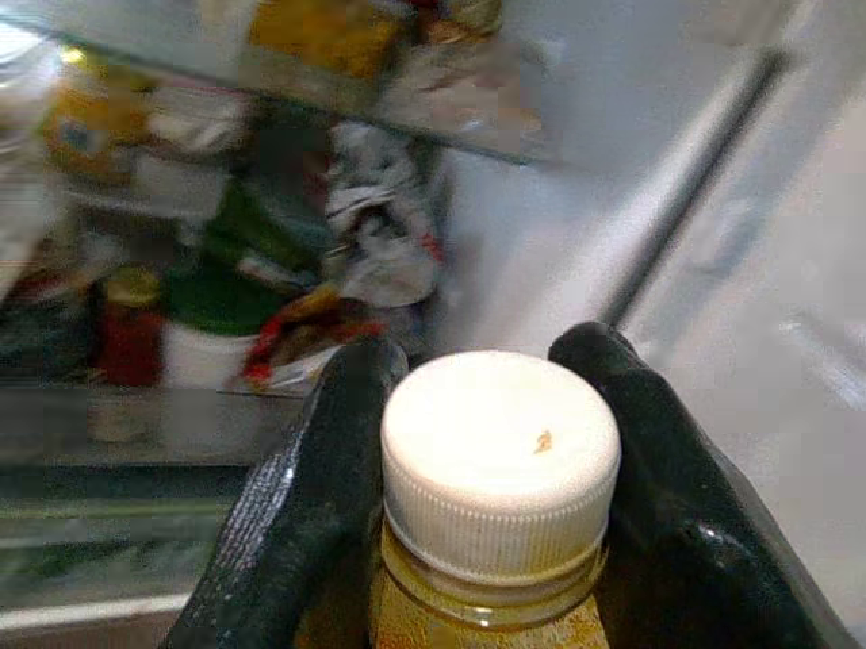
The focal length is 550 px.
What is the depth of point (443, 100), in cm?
35.2
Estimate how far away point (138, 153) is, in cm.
44.0
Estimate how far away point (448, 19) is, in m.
0.46
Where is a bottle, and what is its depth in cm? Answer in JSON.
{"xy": [501, 442], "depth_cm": 6.1}
